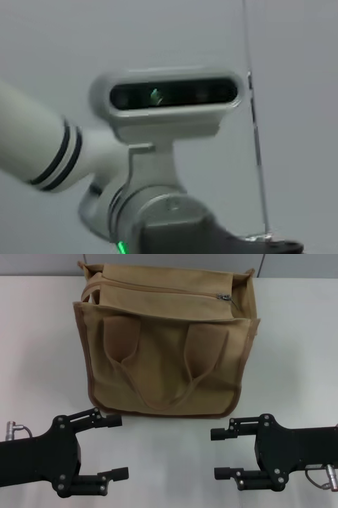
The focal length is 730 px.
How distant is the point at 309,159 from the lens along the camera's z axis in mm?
838

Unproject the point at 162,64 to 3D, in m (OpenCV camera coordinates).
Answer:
(-0.008, -0.069, 0.830)

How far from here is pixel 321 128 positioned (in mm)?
836

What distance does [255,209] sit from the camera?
842mm

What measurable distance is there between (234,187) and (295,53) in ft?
0.539

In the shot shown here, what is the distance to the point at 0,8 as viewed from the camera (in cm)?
82.7

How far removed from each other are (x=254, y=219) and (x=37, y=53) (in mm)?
310

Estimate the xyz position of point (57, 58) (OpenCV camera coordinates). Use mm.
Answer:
(-124, -76, 831)

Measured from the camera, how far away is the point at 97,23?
2.717ft

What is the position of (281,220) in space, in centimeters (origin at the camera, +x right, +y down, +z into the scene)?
(12.9, 10.8, 84.2)

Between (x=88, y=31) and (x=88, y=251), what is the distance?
0.250 m

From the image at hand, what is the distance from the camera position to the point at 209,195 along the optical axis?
0.842m

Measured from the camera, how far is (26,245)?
841 millimetres

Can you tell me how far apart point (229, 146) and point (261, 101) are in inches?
2.45

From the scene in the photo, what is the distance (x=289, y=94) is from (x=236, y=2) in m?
0.116

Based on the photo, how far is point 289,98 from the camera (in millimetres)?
834

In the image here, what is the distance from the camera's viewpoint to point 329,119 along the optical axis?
2.740ft

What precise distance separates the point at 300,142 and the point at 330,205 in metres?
0.080
